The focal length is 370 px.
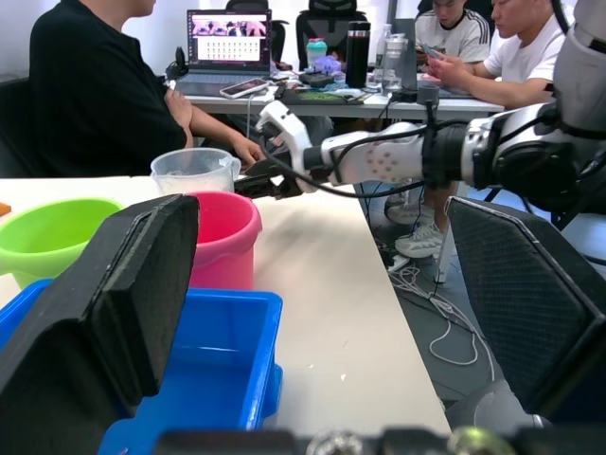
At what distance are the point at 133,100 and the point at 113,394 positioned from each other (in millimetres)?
900

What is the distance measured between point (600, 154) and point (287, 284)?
1.031 feet

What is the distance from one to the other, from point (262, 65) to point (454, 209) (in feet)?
4.38

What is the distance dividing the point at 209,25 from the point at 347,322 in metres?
1.27

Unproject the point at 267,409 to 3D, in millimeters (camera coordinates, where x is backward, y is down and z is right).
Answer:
(-263, 131, -24)

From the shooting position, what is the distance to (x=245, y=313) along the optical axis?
0.887ft

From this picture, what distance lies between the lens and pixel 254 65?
4.295 feet

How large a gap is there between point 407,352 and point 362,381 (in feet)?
0.18

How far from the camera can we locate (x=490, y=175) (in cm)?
36.9

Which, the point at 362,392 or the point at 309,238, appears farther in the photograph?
the point at 309,238

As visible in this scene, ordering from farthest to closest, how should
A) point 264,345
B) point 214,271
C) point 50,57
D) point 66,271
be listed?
point 50,57 > point 214,271 > point 264,345 > point 66,271

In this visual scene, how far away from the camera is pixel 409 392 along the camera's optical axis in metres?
0.30

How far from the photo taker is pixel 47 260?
0.969ft

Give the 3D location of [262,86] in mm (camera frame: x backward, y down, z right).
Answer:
(-1180, -441, -125)

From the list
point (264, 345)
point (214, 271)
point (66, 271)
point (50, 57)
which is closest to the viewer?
point (66, 271)

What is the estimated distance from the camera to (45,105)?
0.83 metres

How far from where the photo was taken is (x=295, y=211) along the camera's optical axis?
1.741ft

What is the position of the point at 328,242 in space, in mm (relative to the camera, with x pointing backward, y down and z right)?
(-468, 21, 33)

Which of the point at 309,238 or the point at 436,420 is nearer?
the point at 436,420

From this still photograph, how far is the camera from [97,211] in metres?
0.39

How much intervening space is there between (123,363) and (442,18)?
174.7 centimetres

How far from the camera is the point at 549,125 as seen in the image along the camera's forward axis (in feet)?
1.06
